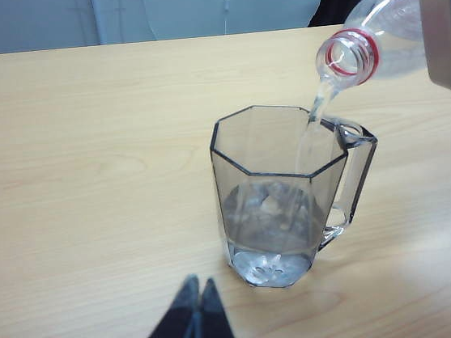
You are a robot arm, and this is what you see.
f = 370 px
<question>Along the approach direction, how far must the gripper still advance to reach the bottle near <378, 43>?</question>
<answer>13.9 cm</answer>
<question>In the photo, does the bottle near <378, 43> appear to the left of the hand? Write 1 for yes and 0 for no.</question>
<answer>0</answer>
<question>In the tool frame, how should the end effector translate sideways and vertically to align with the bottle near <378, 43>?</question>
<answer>8.5 cm to the right, 3.0 cm up</answer>
